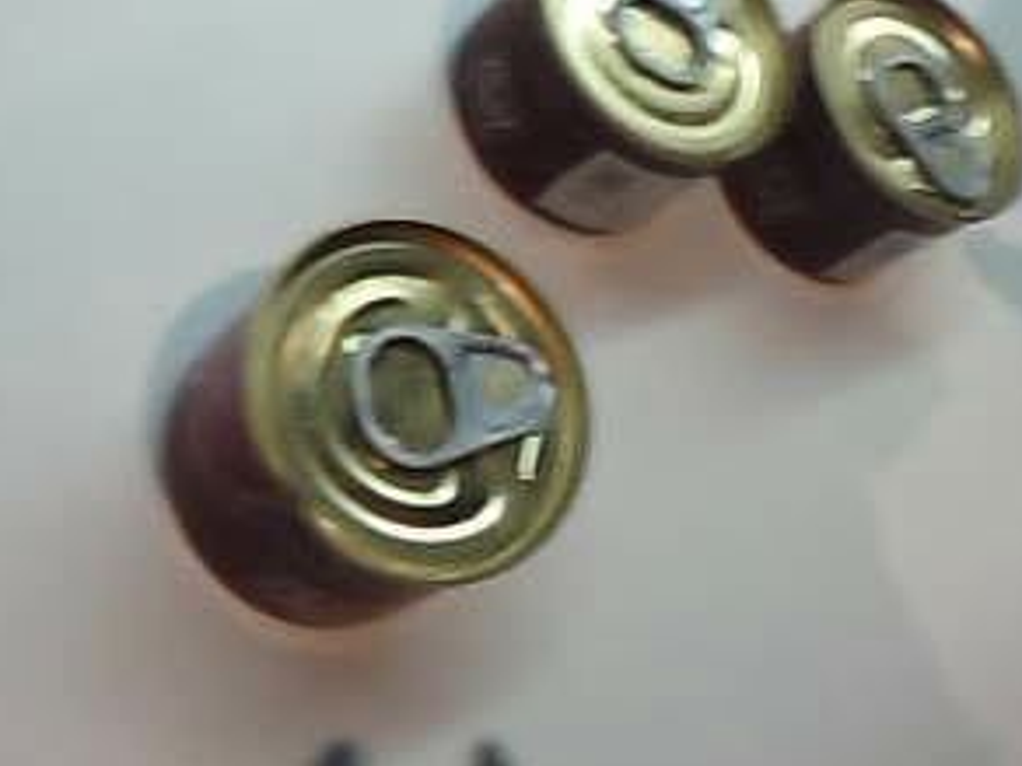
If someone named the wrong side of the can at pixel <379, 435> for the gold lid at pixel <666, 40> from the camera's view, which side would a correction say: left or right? Right.
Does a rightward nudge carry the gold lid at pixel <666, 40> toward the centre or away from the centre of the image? Away from the centre.
